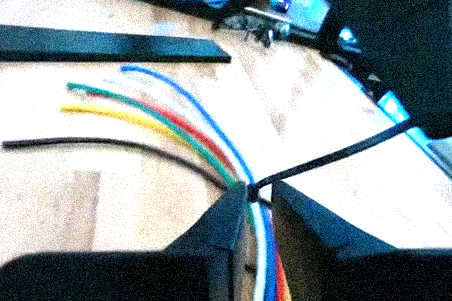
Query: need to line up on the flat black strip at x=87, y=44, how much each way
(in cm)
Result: 16.6 centimeters to the left, then 5.6 centimeters up.
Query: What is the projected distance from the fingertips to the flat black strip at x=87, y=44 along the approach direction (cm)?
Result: 21.0 centimeters.
